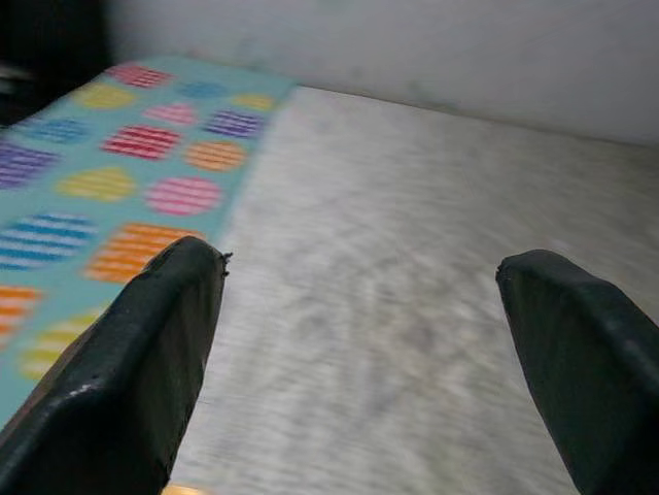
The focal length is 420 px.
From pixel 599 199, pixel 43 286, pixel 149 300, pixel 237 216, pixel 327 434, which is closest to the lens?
pixel 149 300

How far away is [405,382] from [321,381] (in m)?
0.103

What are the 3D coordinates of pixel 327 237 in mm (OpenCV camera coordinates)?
(-4, -14, 724)

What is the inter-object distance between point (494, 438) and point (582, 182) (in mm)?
840

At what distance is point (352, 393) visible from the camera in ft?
1.620

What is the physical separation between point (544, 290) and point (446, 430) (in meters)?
0.446

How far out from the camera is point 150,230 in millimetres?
681

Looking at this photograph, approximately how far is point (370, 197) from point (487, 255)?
0.250 metres

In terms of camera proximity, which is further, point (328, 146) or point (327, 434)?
point (328, 146)

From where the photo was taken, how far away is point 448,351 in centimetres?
56.5

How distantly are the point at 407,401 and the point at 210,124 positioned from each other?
2.562 ft

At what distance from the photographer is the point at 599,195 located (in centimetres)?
102.7

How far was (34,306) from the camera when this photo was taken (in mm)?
530

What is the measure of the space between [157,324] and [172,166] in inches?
33.05

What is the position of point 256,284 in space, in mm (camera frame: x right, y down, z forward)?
(-107, 56, 615)

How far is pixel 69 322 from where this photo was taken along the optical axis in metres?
0.518

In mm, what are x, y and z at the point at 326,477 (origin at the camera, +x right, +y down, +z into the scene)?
(-3, 228, 416)

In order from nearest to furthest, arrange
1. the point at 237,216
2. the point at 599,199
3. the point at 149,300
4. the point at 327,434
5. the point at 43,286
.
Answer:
the point at 149,300 < the point at 327,434 < the point at 43,286 < the point at 237,216 < the point at 599,199

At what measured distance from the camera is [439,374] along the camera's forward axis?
533mm

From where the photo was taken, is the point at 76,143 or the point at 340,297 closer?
the point at 340,297

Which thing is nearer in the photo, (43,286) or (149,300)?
(149,300)

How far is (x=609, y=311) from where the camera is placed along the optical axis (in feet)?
0.226

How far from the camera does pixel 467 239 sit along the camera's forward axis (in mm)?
784
